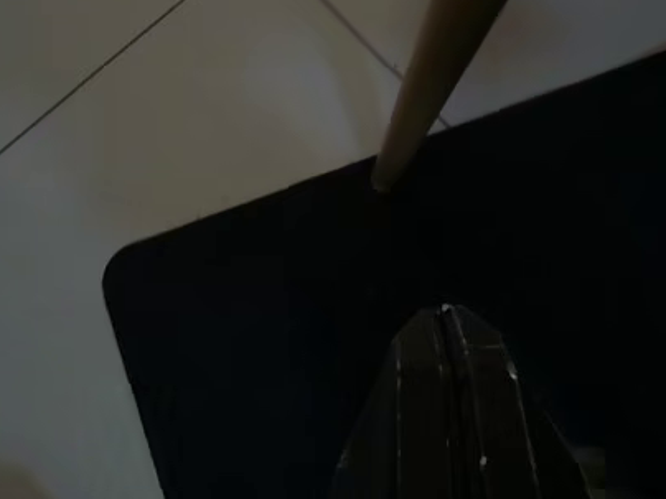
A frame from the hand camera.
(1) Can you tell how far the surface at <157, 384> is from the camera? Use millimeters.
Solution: 632 millimeters.
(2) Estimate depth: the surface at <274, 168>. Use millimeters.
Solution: 659 millimeters.
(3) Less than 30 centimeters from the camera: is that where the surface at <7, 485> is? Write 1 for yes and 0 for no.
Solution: 0
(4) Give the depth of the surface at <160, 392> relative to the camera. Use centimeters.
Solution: 63 centimeters.
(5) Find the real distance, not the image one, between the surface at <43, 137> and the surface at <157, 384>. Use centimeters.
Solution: 28 centimeters.
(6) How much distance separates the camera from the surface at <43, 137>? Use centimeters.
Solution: 70 centimeters.
